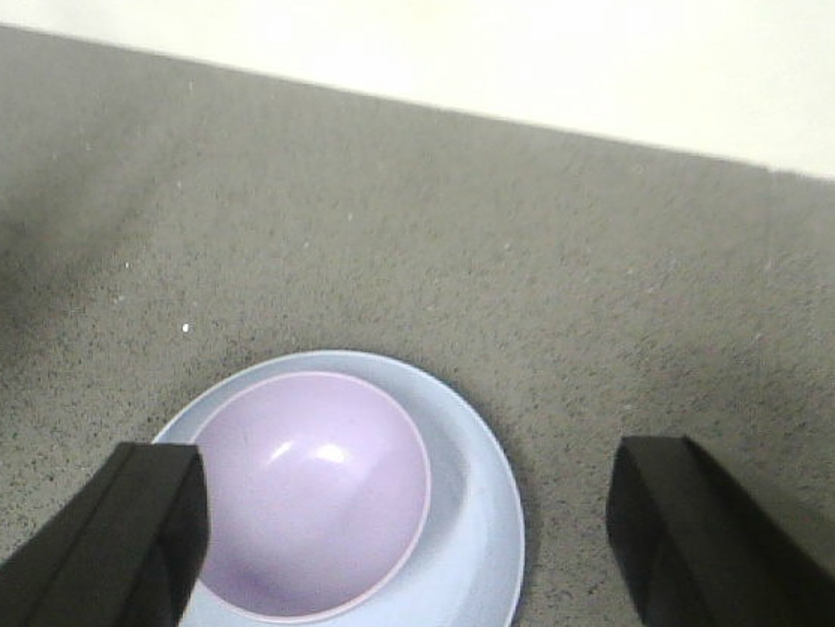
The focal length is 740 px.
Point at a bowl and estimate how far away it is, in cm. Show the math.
Position in the image: (315, 459)
Opposite edges: (309, 372), (318, 618)
Apparent size = sqrt((318 - 309)^2 + (618 - 372)^2) = 246 px
Physical size: about 13.0 cm
Depth = focal length * physical size / apparent size = 740 * 13.0 / 246 = 39.1 cm
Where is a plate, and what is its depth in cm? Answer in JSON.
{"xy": [438, 621], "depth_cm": 38.2}
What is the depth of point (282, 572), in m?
0.39
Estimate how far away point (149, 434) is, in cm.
46.3
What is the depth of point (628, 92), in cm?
58.4
